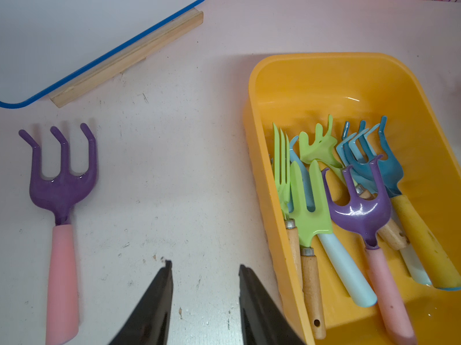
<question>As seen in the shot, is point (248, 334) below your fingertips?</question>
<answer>yes</answer>
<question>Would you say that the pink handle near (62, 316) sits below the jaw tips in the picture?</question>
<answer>yes</answer>
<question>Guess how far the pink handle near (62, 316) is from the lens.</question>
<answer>18.2cm</answer>
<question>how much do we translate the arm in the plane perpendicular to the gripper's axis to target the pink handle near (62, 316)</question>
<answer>left by 13.4cm, then down by 11.0cm</answer>
